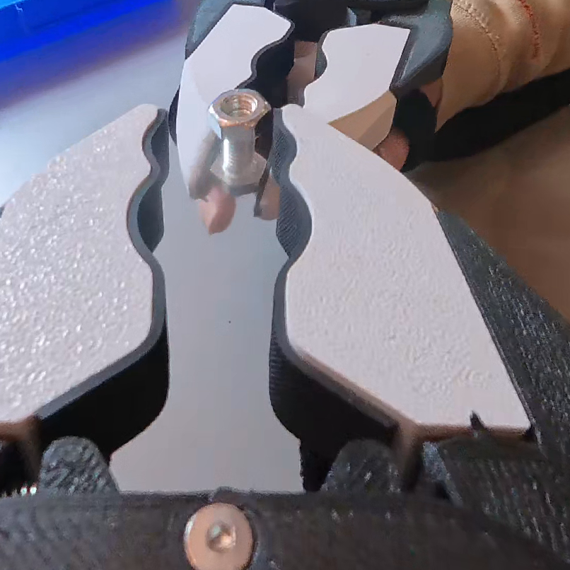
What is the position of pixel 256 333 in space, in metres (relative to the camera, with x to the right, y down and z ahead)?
(-0.016, 0.019, 0.279)

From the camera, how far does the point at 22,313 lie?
7.5 centimetres

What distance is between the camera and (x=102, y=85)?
0.358 metres

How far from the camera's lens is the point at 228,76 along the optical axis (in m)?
0.168

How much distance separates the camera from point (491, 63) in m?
0.303

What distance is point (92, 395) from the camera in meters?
0.069

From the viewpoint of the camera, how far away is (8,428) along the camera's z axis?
0.065 meters

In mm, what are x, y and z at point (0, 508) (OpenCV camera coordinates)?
(-26, 19, 56)

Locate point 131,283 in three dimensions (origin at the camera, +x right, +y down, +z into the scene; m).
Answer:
(-0.022, -0.001, 0.081)

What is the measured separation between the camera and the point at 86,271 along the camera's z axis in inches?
3.20

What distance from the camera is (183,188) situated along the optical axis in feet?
1.047

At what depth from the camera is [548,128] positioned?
0.369m
